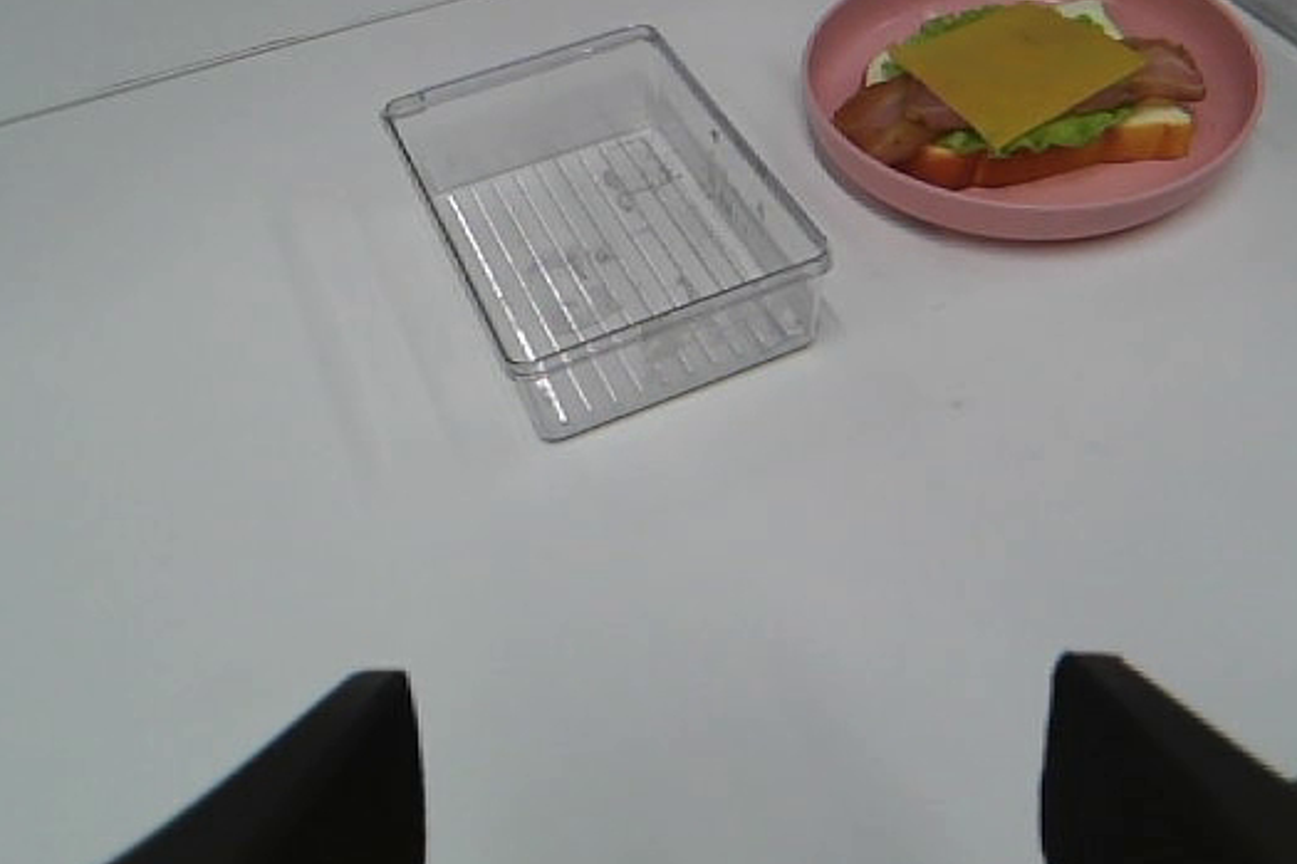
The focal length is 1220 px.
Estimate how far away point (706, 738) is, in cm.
38.9
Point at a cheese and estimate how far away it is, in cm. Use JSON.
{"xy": [1016, 65], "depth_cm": 55.3}
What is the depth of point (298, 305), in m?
0.535
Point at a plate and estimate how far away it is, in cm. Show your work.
Location: (1092, 201)
Edge pixels: (805, 92), (1263, 92)
Apparent size = 1263 - 805 = 458 px
Real size ~ 20.5 cm
Depth = focal length * real size / apparent size = 1220 * 20.5 / 458 = 54.6 cm
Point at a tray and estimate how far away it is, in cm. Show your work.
Location: (637, 258)
Edge pixels: (467, 286), (750, 150)
Apparent size = sqrt((750 - 467)**2 + (286 - 150)**2) = 314 px
Real size ~ 13.7 cm
Depth = focal length * real size / apparent size = 1220 * 13.7 / 314 = 53.2 cm
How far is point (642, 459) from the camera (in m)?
0.468
